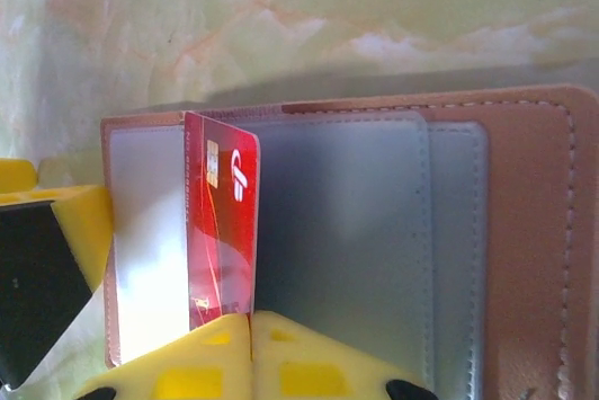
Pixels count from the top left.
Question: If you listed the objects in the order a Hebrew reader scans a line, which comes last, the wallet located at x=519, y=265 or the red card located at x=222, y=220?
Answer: The red card

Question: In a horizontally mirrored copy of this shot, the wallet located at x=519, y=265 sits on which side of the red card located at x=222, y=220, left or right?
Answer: Left

